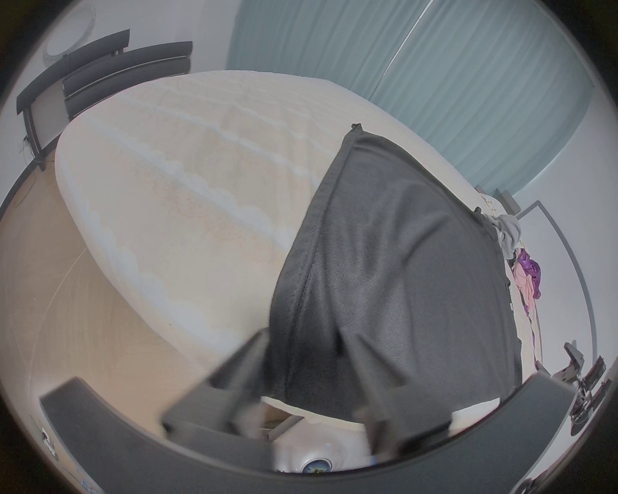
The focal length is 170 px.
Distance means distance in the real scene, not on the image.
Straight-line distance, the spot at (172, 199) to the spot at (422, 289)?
22.4 centimetres.
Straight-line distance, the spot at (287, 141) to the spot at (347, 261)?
16.1 centimetres.
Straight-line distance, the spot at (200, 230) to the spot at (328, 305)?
9.5 centimetres.
